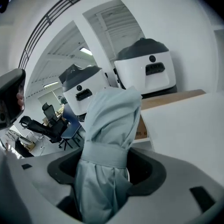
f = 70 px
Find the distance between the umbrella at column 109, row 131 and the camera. The umbrella at column 109, row 131 has a depth from the camera of 3.4 inches.
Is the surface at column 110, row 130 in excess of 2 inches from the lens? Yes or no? yes
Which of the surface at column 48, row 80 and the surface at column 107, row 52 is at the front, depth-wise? Of the surface at column 48, row 80 and the surface at column 107, row 52, the shallower in depth is the surface at column 48, row 80.
